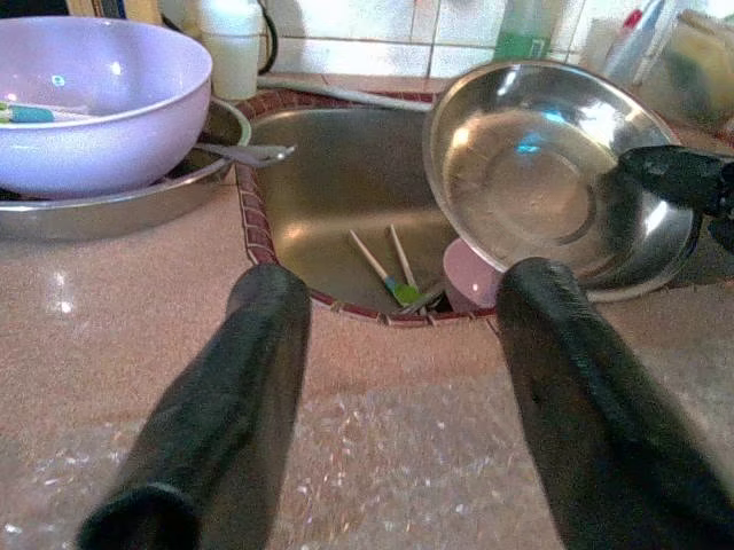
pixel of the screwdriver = No screwdriver in this image.
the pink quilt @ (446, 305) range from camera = No pink quilt in view.
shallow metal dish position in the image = (138, 196)
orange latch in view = No.
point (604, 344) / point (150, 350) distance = 6.5 inches.
